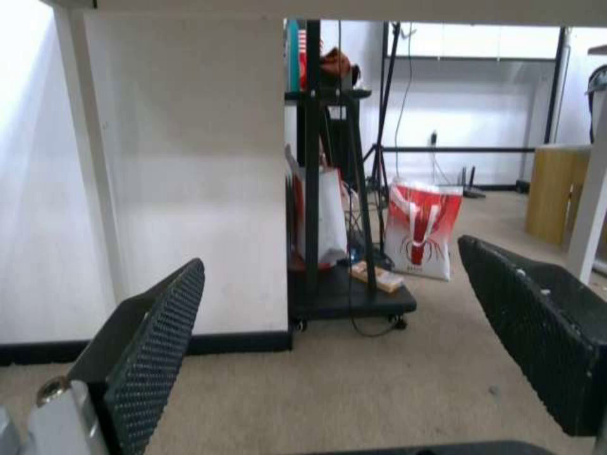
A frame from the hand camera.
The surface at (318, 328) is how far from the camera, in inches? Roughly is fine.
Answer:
41 in.
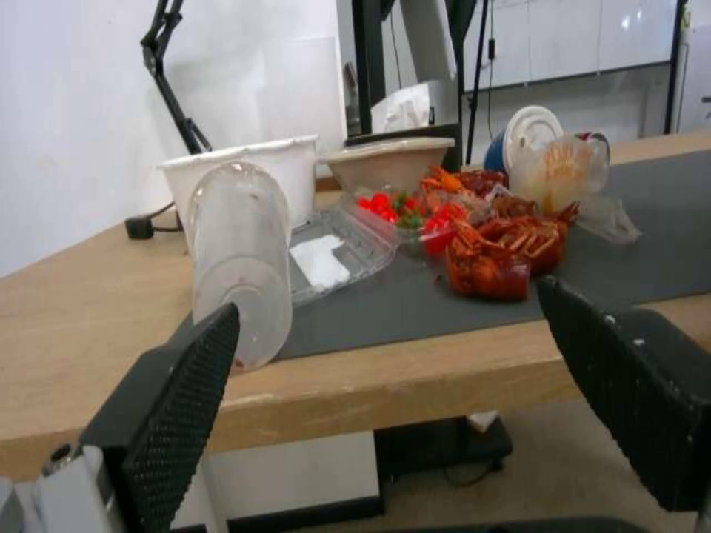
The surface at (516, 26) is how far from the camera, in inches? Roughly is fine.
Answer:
95 in.
